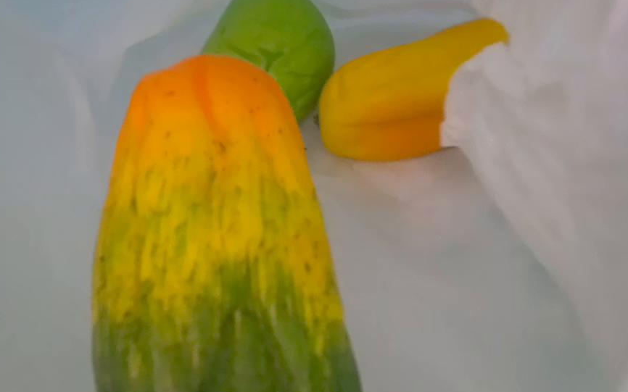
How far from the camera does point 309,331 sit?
73 mm

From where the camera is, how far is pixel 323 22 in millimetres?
262

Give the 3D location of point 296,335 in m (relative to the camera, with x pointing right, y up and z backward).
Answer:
(-0.003, -0.019, -0.072)

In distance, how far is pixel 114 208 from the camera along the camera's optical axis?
7.9cm

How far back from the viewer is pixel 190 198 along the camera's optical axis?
7.7cm

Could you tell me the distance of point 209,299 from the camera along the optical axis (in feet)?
0.227

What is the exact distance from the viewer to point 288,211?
0.082 meters

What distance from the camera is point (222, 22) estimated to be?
0.256 meters

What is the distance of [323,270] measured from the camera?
8.2 centimetres

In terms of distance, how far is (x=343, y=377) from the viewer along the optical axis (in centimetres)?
7.4
